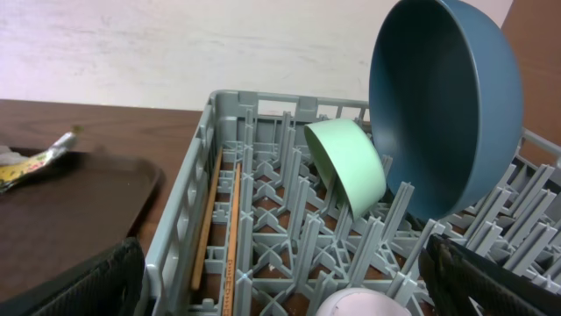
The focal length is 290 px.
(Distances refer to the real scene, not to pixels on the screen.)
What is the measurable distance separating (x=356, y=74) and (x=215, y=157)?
35.1 centimetres

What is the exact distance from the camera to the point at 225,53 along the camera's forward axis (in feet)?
1.76

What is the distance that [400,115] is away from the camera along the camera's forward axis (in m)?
0.34

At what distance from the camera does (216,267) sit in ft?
0.88

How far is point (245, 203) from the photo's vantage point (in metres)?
0.27

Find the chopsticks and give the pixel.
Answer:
(234,221)

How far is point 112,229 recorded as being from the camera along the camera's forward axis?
0.986ft

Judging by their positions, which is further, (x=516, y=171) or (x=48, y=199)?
(x=516, y=171)

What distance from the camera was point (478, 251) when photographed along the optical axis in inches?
10.56

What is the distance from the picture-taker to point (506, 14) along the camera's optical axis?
561 mm

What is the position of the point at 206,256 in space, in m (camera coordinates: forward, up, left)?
(0.275, -0.097, 0.069)

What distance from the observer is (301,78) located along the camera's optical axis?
0.57m

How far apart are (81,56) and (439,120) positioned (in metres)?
0.59

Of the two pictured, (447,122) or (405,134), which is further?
(405,134)

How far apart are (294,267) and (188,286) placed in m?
0.10

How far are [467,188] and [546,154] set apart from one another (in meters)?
0.35

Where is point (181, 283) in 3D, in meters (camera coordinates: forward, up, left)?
(0.210, -0.094, 0.071)
